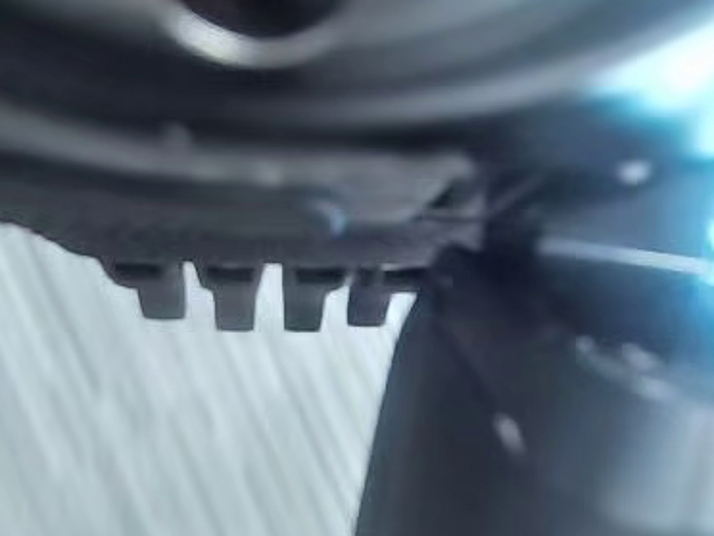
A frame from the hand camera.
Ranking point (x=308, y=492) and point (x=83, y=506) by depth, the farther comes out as point (x=308, y=492).
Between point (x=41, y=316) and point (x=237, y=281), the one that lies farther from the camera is point (x=41, y=316).
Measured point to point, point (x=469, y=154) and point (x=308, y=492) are 76.8 cm apart.
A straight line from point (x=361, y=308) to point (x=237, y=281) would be 3.0 cm long.
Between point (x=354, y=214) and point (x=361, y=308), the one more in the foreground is point (x=354, y=214).
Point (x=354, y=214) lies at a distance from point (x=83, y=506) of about 67.1 cm.
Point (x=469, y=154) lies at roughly 5.7 cm from the camera.
